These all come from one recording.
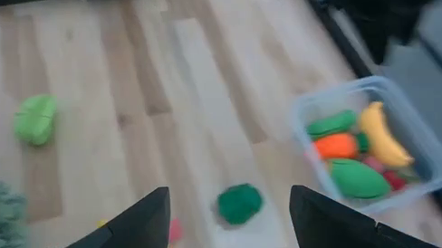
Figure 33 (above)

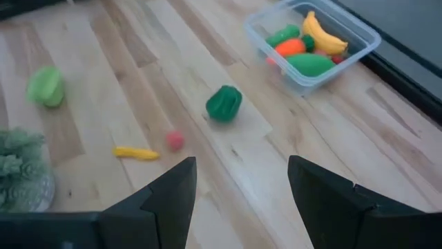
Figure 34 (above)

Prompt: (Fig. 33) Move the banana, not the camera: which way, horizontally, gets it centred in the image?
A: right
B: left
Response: B: left

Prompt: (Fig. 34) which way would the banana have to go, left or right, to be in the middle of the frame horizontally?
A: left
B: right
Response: A: left

